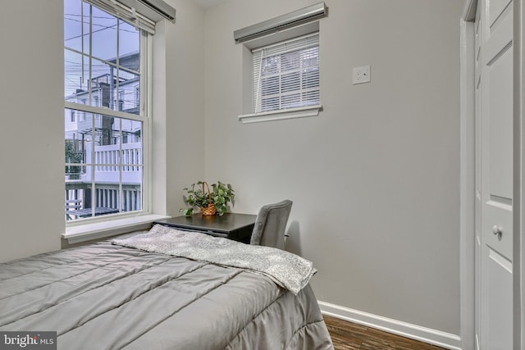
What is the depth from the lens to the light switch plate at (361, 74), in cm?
201.8
